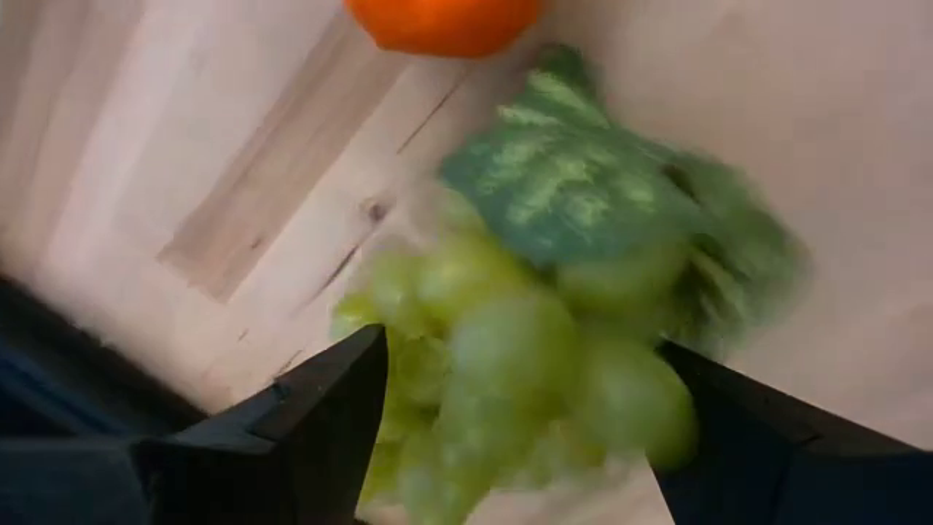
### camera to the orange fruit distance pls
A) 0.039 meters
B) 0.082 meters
B

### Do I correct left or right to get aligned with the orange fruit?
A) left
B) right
A

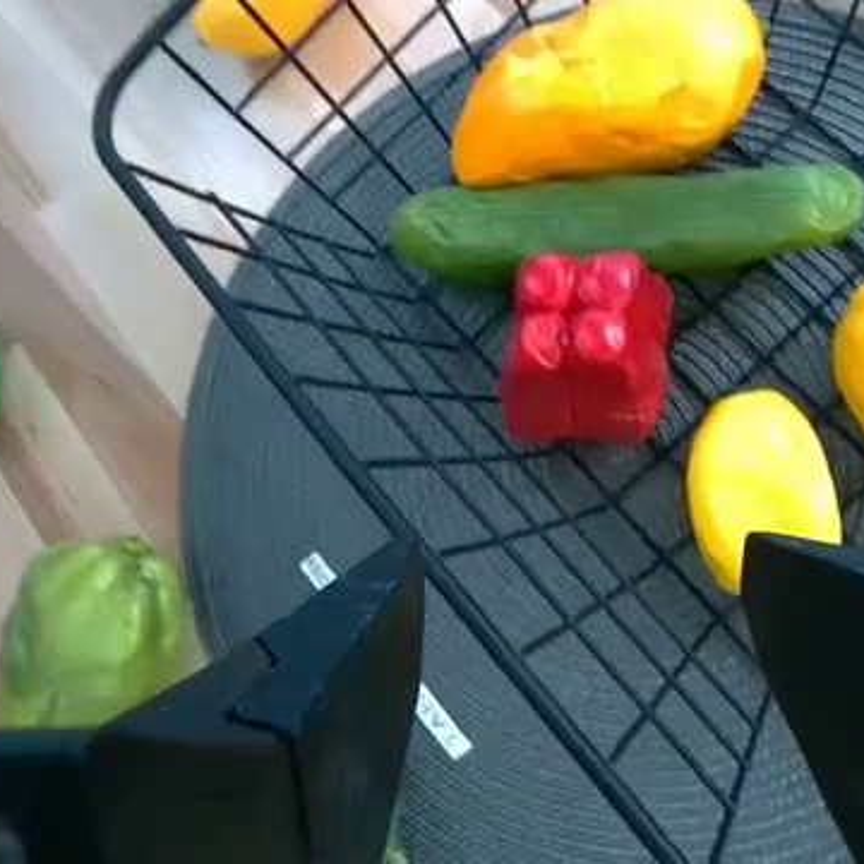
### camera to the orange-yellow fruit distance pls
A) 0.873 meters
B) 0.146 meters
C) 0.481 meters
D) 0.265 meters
D

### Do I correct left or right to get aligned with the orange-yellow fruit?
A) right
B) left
A

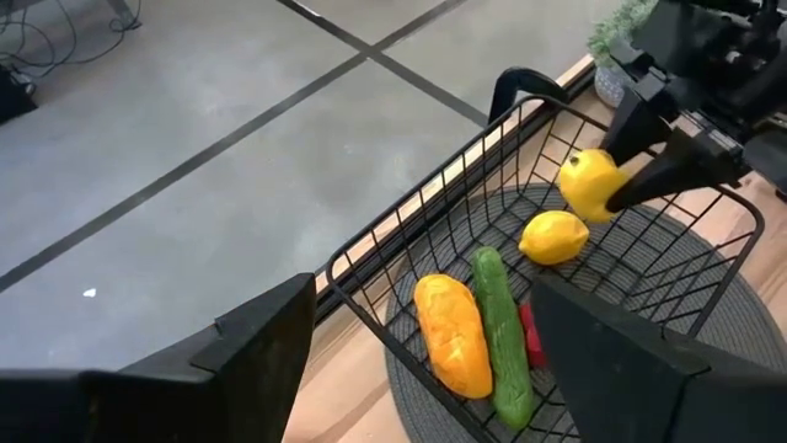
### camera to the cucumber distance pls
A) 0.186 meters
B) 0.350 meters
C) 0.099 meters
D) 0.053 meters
B

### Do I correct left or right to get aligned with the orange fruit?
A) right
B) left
A

